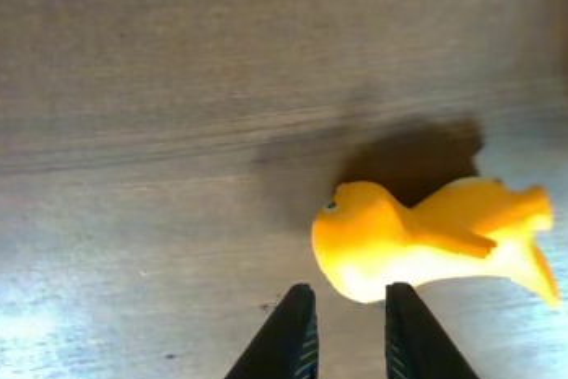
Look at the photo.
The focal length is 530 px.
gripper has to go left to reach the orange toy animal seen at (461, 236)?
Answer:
No
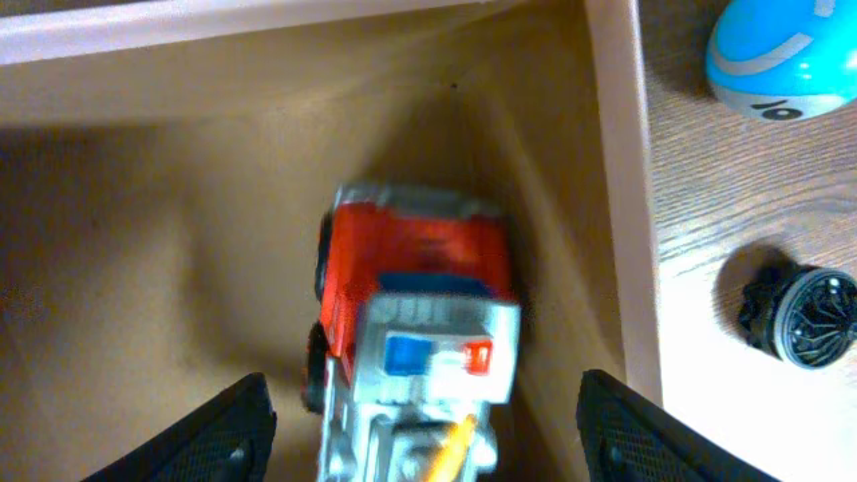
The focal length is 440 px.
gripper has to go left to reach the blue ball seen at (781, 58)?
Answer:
No
